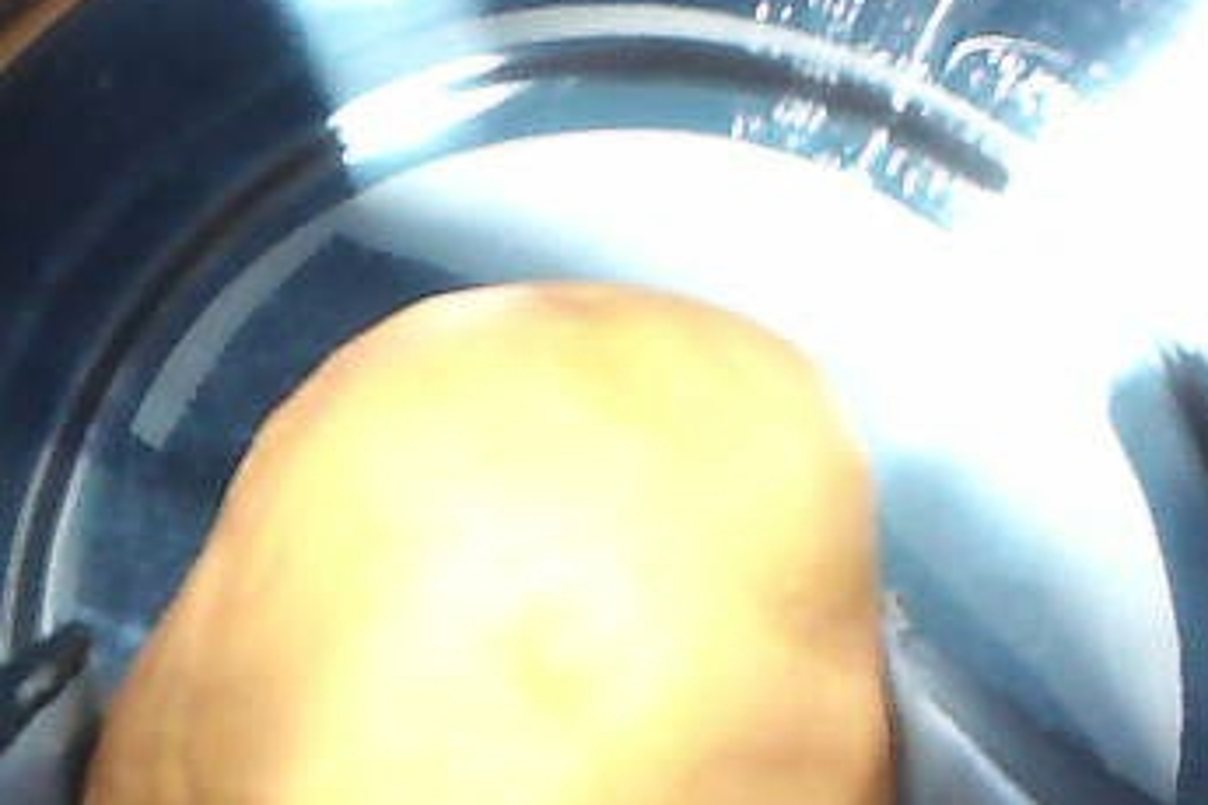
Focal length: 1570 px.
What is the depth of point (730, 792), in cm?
10.8
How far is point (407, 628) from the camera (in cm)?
10.6
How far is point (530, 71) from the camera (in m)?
0.191
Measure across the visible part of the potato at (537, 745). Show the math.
Real size: about 6.0 cm
Edge pixels: (99, 745), (891, 745)
Size in pixels = 891 - 99 = 792 px
